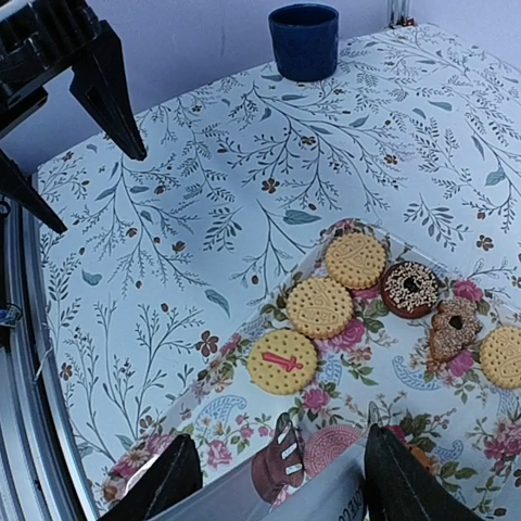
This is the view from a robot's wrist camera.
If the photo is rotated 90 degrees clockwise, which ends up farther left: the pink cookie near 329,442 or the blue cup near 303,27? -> the pink cookie
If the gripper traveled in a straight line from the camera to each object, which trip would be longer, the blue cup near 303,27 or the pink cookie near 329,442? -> the blue cup
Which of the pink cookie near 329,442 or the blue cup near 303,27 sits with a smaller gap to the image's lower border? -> the pink cookie
